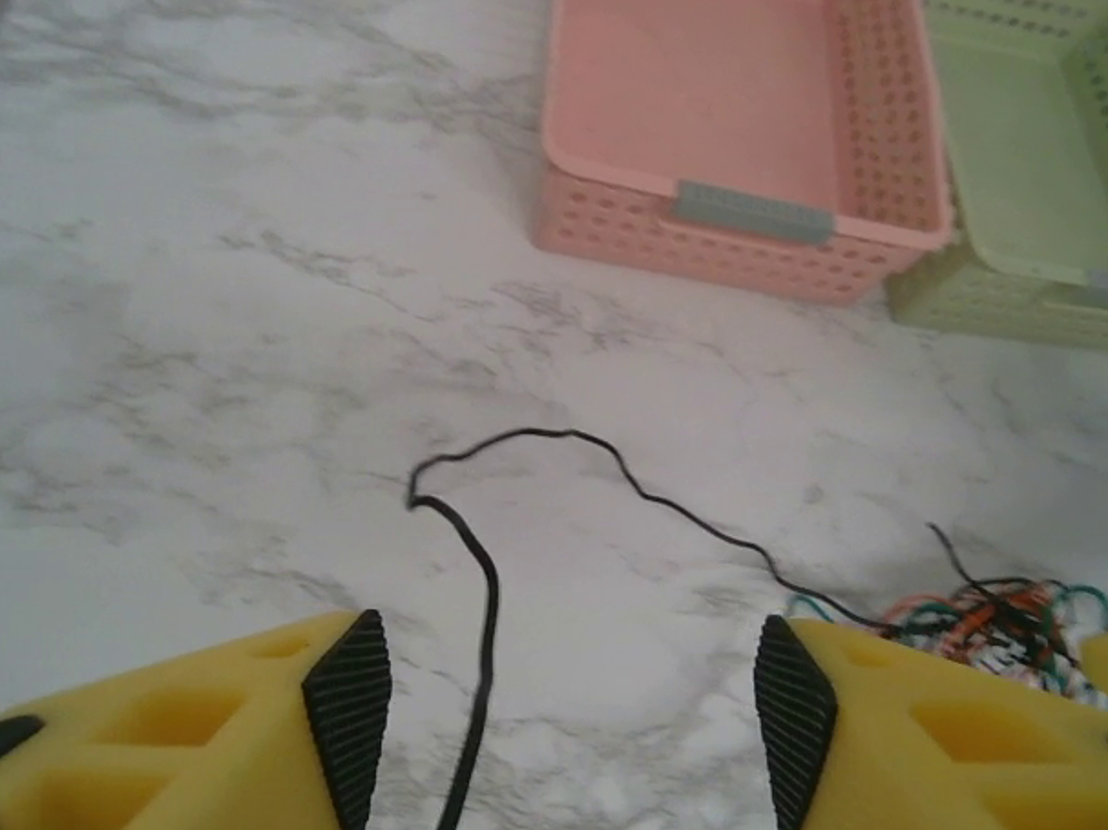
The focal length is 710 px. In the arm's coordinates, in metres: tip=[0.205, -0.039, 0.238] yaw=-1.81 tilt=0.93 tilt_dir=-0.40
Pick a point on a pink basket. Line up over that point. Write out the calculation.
Pink basket: pixel (740, 141)
Going straight down, the gripper lands at: (462, 711)
Gap right in the picture ≈ 0.151 m
Gap up in the picture ≈ 0.344 m
Picture right, in the arm's axes = (cos(yaw), sin(yaw)) = (cos(-1.81), sin(-1.81)) = (-0.237, -0.972)
Picture up, in the arm's axes = (-sin(yaw), cos(yaw)) = (0.972, -0.237)
Move = gap right × picture right + gap up × picture up = 0.151 × (-0.237, -0.972) + 0.344 × (0.972, -0.237) = (0.299, -0.228) m
Target = tip + move = (0.205, -0.039) + (0.299, -0.228) = (0.504, -0.267) m
Distance to move = √(0.299² + (-0.228)²) = 0.376 m
Lined up to begin with (within 0.02 m)? 0.376 ≥ 0.02, so no
